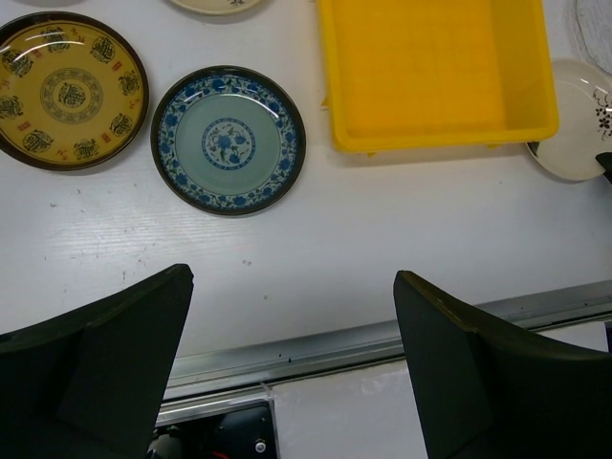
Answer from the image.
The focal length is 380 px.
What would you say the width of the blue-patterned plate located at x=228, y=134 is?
149 millimeters

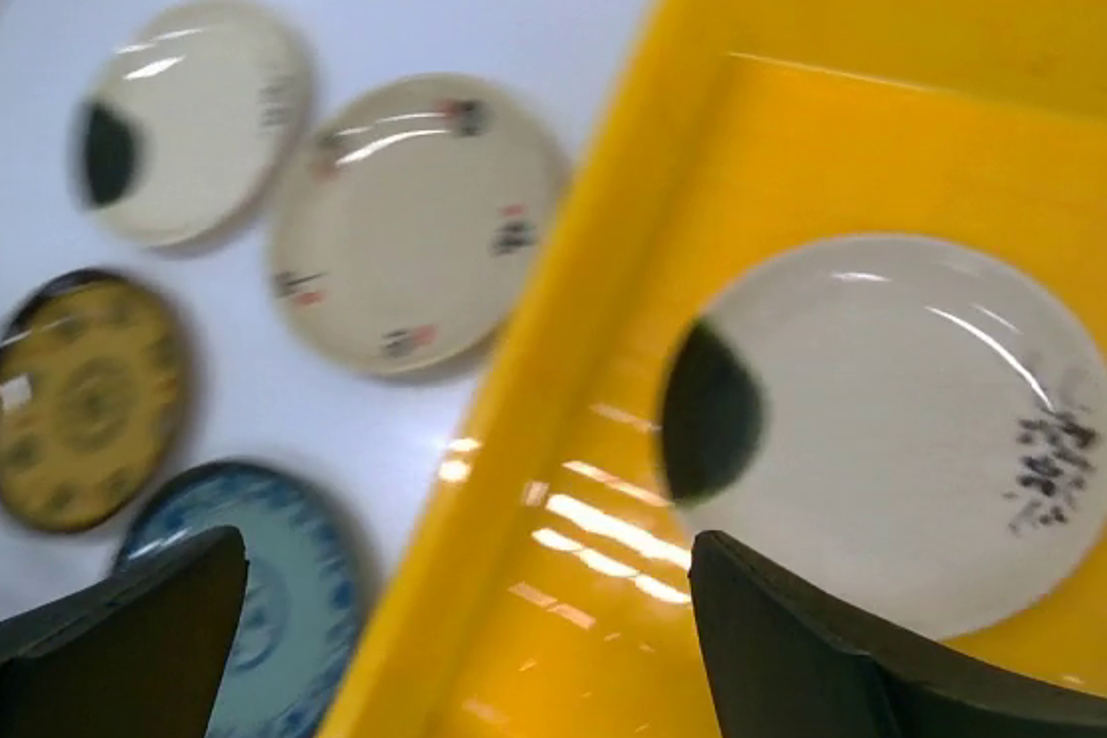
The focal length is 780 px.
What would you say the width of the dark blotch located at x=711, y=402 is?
38 millimeters

